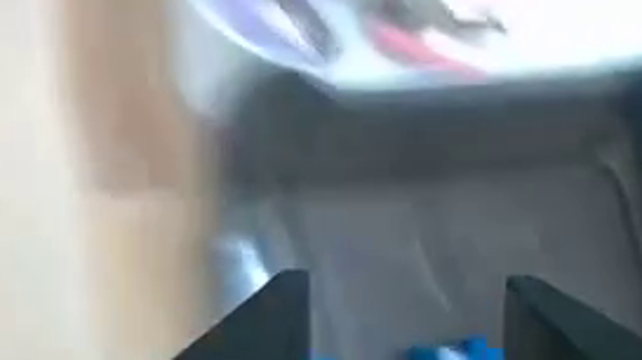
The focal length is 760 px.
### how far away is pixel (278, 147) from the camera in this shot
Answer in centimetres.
27.5 cm

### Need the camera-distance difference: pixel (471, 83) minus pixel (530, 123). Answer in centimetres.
-5.0 cm

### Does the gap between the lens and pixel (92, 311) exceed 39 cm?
No

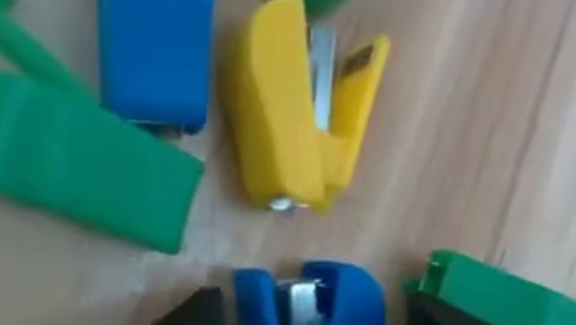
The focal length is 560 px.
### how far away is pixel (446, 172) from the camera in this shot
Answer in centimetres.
14.0 cm

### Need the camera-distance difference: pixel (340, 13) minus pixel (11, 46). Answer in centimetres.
4.6 cm

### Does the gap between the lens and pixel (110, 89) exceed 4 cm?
Yes

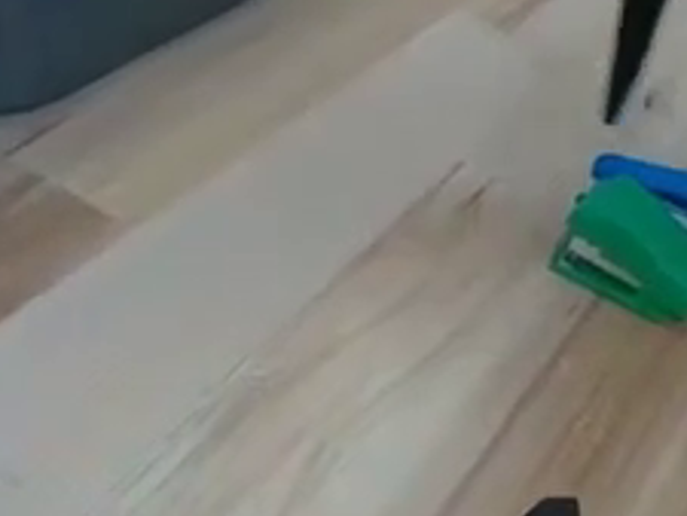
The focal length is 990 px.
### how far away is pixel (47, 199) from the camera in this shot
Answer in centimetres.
25.1 cm

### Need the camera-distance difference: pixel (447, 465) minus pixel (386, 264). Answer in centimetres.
-4.2 cm

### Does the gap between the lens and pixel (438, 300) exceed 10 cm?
Yes

